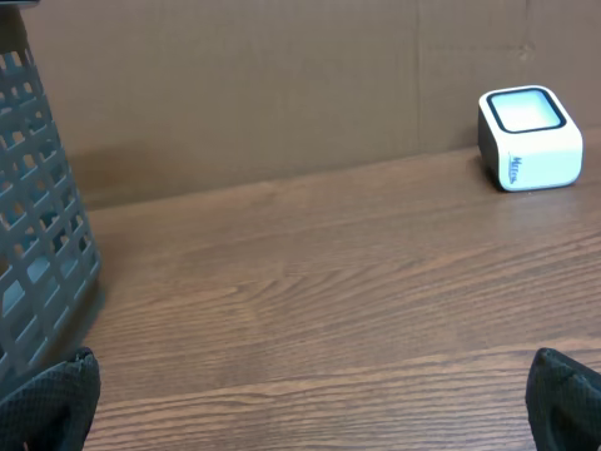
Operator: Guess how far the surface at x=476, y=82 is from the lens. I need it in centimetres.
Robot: 57
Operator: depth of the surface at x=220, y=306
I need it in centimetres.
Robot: 39
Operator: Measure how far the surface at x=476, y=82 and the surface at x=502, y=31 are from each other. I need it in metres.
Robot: 0.07
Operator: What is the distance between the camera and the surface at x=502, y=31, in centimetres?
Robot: 54
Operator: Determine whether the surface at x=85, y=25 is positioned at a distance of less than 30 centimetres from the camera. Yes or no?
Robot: no
